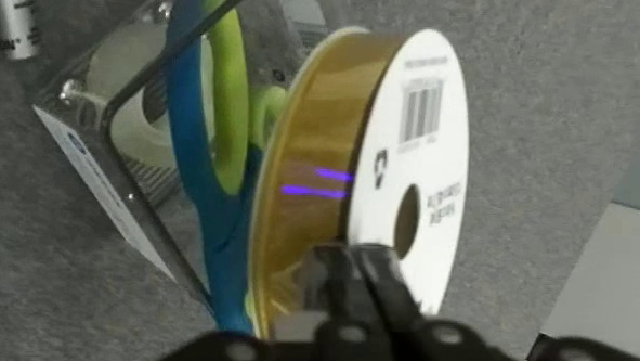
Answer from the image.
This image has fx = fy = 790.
Operator: If I'm looking through this camera, how far away is the surface at (x=117, y=111)?
Robot: 9.0 in
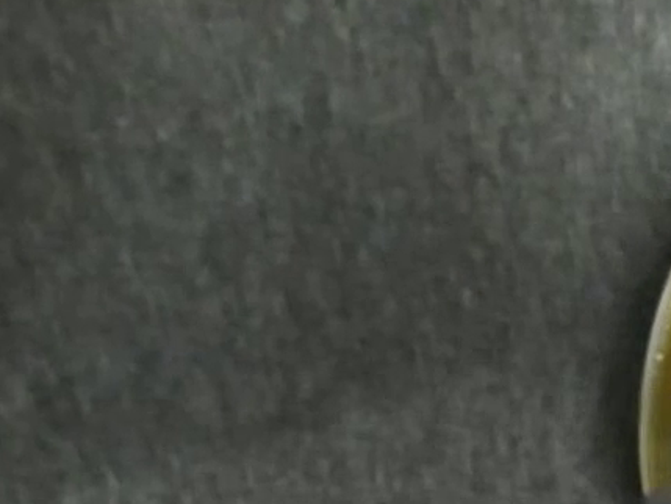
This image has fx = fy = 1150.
Operator: If I'm looking through this camera, how far away is the surface at (x=78, y=316)?
Robot: 5.9 in
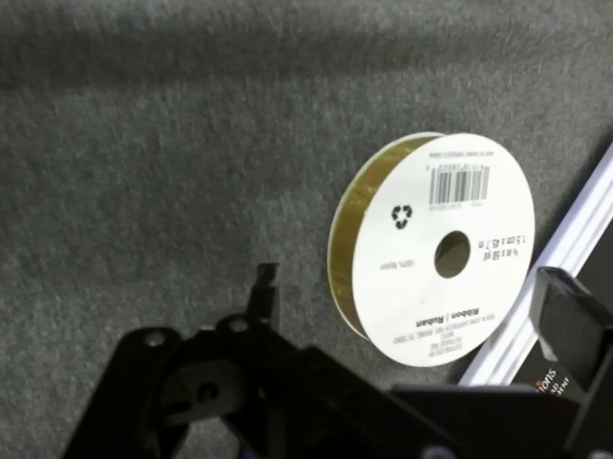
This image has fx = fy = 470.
Operator: If I'm looking through this camera, how far away is the surface at (x=444, y=269)?
Robot: 7.6 in
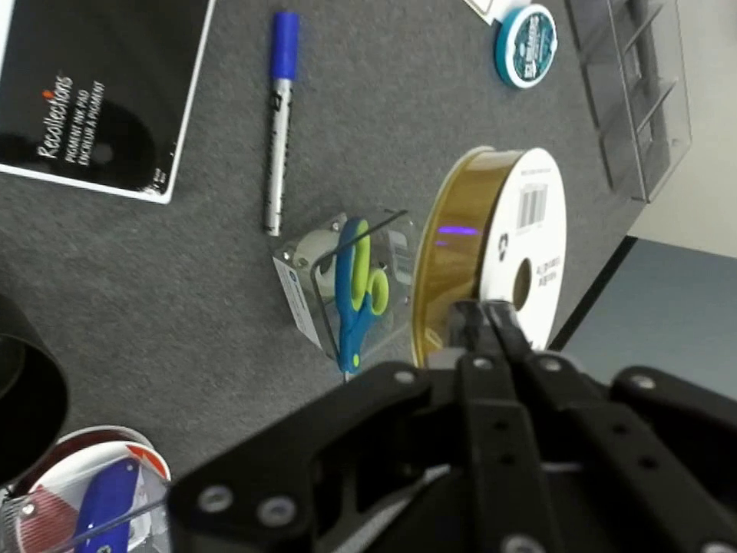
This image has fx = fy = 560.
Operator: If I'm looking through this camera, how far away is the surface at (x=295, y=361)?
Robot: 19.9 in
